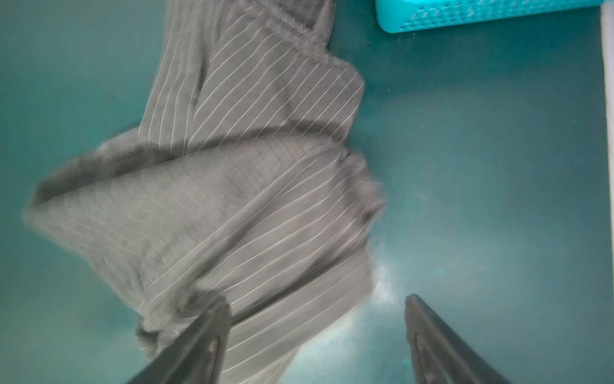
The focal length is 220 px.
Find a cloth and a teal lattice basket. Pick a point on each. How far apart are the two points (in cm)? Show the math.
Cloth: pixel (229, 200), depth ≈ 20.9 cm
Teal lattice basket: pixel (401, 15), depth ≈ 20.4 cm
Gap in the image plane ≈ 23.3 cm
Depth gap = 20.9 − 20.4 = 0.5 cm
Distance = √(gap in the image plane² + depth gap²) = √(23.3² + 0.5²) = 23.3 cm
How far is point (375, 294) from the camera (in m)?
0.263
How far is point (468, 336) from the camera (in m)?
0.266
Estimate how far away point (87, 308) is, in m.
0.264
